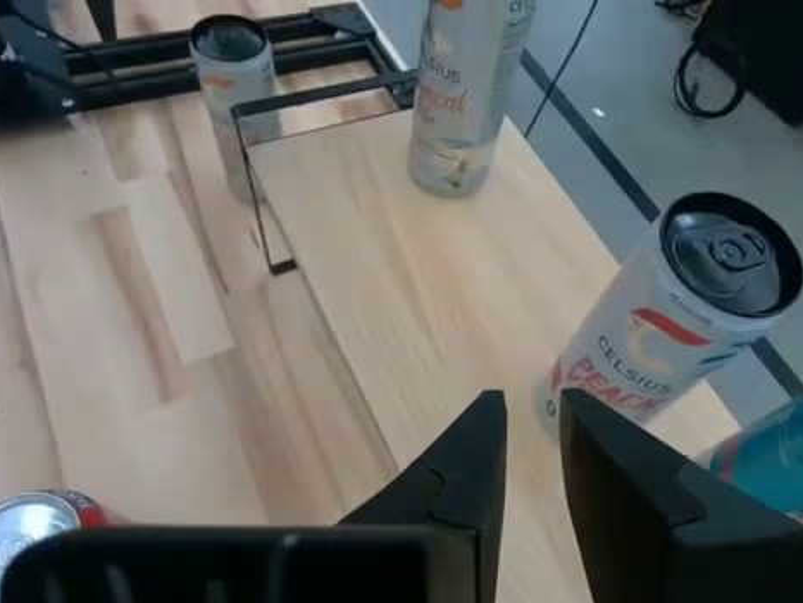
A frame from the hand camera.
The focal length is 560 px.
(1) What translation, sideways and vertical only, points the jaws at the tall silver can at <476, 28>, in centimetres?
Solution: 1.5 cm to the left; 9.1 cm up
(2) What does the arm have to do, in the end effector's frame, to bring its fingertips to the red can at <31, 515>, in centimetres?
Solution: 23.4 cm to the left; 13.4 cm down; 12.5 cm forward
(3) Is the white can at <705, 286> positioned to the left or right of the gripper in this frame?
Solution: right
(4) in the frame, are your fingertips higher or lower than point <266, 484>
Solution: higher
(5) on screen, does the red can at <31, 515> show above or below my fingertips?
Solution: below
